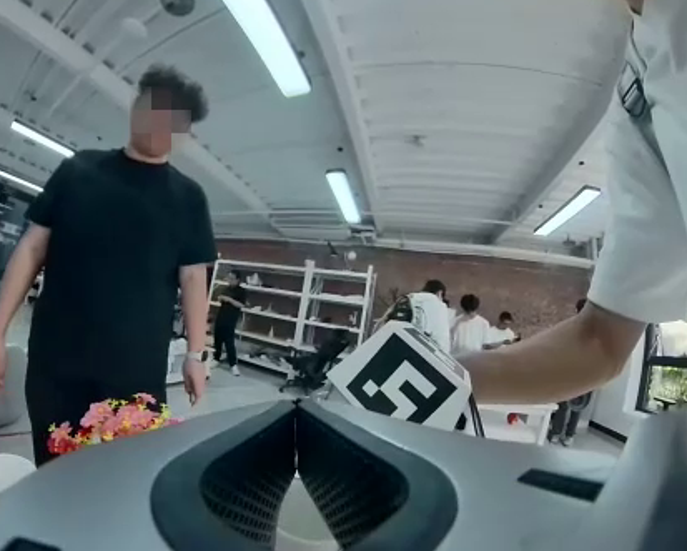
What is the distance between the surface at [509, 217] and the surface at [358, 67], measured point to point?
Close to 302.4 cm.

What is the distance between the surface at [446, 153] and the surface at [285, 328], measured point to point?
Close to 360.4 cm.

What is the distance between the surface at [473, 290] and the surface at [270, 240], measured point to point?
Close to 395.8 cm.

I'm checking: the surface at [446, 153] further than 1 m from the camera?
yes

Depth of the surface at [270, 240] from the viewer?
Depth: 501.3 cm.

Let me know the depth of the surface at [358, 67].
Roughly 163.3 cm from the viewpoint.

